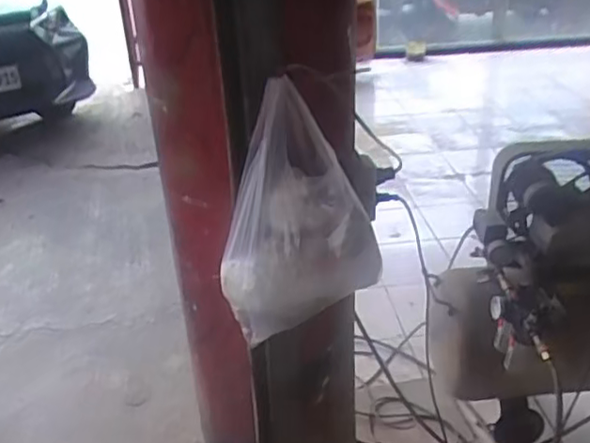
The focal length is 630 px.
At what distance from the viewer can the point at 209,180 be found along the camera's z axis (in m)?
1.09

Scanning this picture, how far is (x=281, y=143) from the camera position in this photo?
3.193 ft

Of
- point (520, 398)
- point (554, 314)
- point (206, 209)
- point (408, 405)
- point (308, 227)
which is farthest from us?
point (408, 405)

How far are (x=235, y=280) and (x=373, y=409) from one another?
1185 mm

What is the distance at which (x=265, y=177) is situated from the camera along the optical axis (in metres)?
1.03

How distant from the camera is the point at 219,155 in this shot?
41.65 inches

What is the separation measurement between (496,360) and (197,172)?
1118mm

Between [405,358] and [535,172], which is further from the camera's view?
[405,358]

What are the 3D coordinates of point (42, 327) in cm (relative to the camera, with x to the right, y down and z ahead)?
(-100.9, 42.3, 252.1)

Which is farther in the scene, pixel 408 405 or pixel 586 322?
pixel 408 405

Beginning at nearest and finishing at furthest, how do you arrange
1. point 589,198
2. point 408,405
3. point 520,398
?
point 589,198 < point 520,398 < point 408,405

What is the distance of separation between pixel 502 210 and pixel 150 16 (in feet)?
4.00

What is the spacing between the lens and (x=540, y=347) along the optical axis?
139.9 centimetres

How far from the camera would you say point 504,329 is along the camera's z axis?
1.56 meters

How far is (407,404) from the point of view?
202.4cm

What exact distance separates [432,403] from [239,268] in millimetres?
1281

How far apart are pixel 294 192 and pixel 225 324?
0.44 meters

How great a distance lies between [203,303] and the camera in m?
1.27

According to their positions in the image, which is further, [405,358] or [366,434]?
[405,358]

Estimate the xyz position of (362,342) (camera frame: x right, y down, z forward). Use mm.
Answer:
(245, 441, 2302)

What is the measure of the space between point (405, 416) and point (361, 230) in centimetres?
121.1

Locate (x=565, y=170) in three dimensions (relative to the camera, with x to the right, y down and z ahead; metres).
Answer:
(0.753, -0.143, 1.758)

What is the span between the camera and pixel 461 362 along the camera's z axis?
5.863 feet
